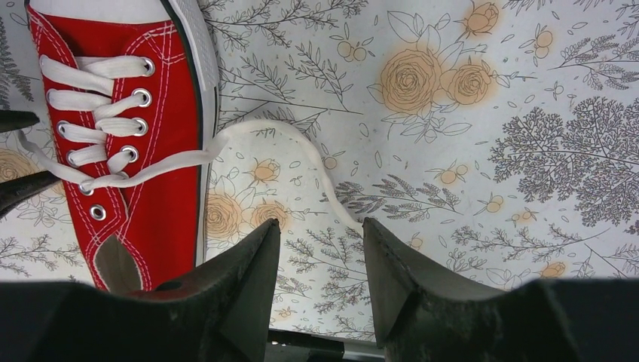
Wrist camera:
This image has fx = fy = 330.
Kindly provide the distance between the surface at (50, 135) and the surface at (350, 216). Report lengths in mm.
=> It's about 221 mm.
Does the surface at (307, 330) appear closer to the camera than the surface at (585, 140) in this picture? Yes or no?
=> No.
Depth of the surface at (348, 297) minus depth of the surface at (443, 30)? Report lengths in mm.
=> It's 83 mm farther away.
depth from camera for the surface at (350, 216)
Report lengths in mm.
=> The camera is 254 mm from the surface at (350, 216).
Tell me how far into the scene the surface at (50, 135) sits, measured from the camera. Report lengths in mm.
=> That's 224 mm.
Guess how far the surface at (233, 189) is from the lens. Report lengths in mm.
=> Depth: 243 mm.
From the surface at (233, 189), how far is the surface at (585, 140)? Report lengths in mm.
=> About 262 mm.
